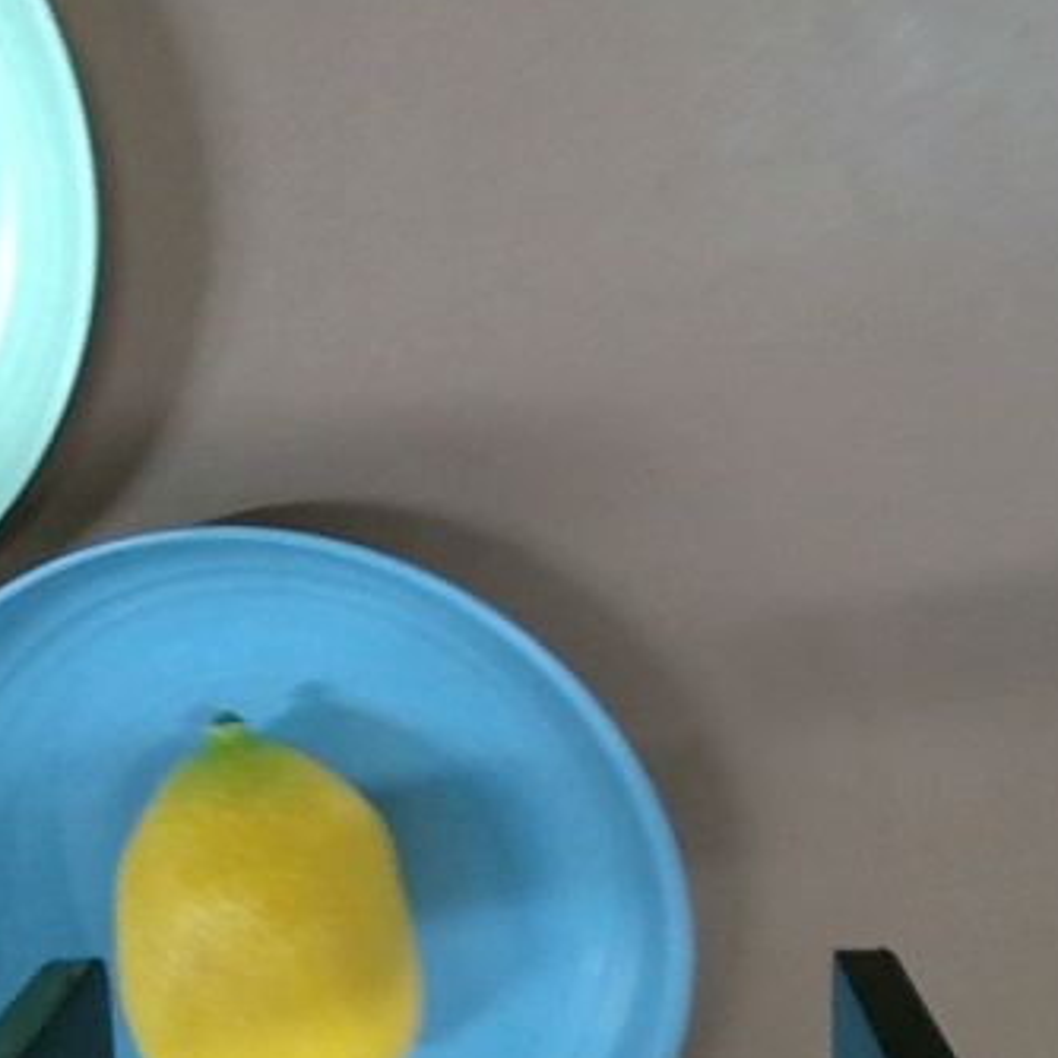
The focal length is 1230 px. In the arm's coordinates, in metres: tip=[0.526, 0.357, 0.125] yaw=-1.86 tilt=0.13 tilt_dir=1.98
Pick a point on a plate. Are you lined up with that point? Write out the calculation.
Plate: at (517, 809)
Spot straight below the gripper: (547, 707)
Gap right in the picture ≈ -0.008 m
Gap up in the picture ≈ -0.026 m
Picture right, in the arm's axes = (cos(yaw), sin(yaw)) = (cos(-1.86), sin(-1.86)) = (-0.285, -0.958)
Picture up, in the arm's axes = (-sin(yaw), cos(yaw)) = (0.958, -0.285)
Move = gap right × picture right + gap up × picture up = -0.008 × (-0.285, -0.958) + (-0.026) × (0.958, -0.285) = (-0.023, 0.015) m
Target = tip + move = (0.526, 0.357) + (-0.023, 0.015) = (0.503, 0.372) m
Length of the move = √((-0.023)² + 0.015²) = 0.027 m
Lined up (within 0.02 m)? 0.027 ≥ 0.02, so no
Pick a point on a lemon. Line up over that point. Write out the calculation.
Lemon: at (264, 939)
Spot straight below the gripper: (547, 707)
Gap right in the picture ≈ -0.051 m
Gap up in the picture ≈ -0.033 m
Picture right, in the arm's axes = (cos(yaw), sin(yaw)) = (cos(-1.86), sin(-1.86)) = (-0.285, -0.958)
Picture up, in the arm's axes = (-sin(yaw), cos(yaw)) = (0.958, -0.285)
Move = gap right × picture right + gap up × picture up = -0.051 × (-0.285, -0.958) + (-0.033) × (0.958, -0.285) = (-0.017, 0.058) m
Target = tip + move = (0.526, 0.357) + (-0.017, 0.058) = (0.509, 0.415) m
Length of the move = √((-0.017)² + 0.058²) = 0.060 m
Already lined up (within 0.02 m)? 0.060 ≥ 0.02, so no
